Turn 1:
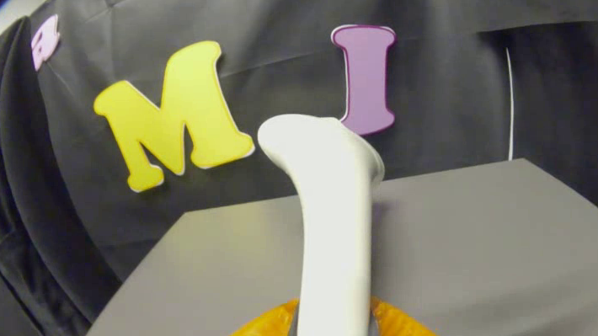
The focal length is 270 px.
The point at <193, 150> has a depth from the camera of 55.7 centimeters.
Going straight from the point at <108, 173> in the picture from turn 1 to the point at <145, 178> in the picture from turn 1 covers 12.3 centimeters.
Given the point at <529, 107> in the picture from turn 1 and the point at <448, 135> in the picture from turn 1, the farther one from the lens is the point at <448, 135> in the picture from turn 1.
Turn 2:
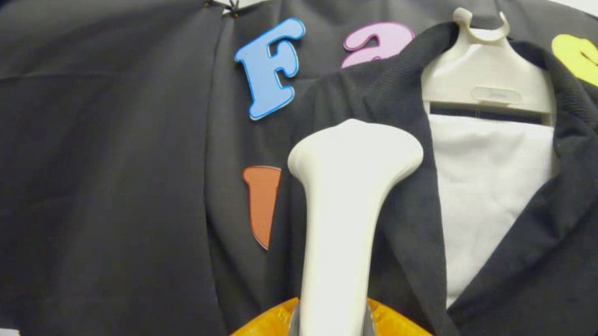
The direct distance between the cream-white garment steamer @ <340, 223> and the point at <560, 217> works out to 16.5 centimeters.
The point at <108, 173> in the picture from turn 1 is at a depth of 55.3 centimeters.
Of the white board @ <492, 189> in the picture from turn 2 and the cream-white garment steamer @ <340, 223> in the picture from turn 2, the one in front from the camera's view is the cream-white garment steamer.
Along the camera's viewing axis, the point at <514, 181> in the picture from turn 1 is 20.8 centimeters out.
